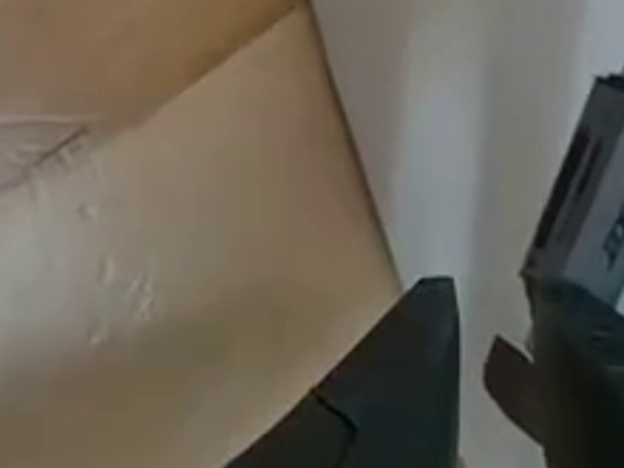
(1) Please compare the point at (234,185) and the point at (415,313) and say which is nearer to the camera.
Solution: point at (415,313)
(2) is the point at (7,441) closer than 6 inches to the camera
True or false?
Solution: true
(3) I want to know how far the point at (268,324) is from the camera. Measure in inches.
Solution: 5.1
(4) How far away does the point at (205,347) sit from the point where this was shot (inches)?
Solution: 4.9
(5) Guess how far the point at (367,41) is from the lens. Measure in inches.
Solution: 4.9
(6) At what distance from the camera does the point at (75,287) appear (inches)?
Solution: 4.6
